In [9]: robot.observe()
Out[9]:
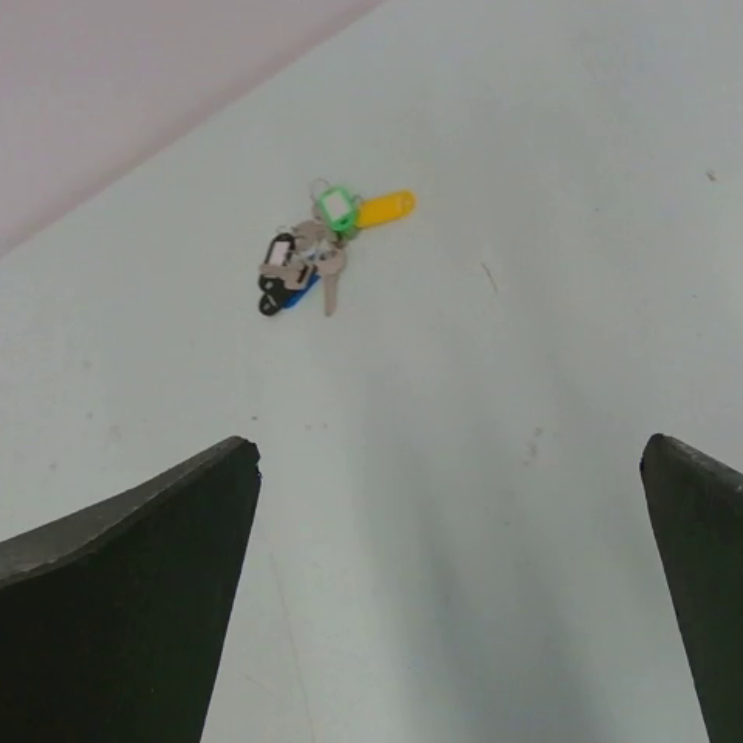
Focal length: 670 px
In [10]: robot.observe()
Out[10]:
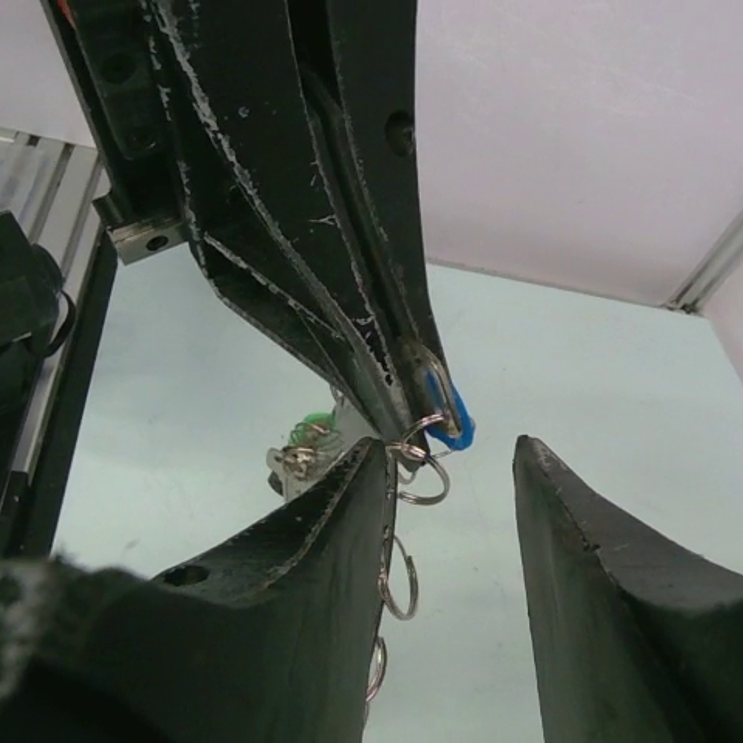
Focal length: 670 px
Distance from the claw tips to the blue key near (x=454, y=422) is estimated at 1.7 cm.
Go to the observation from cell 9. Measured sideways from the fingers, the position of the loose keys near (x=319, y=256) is 9.4 cm to the left.
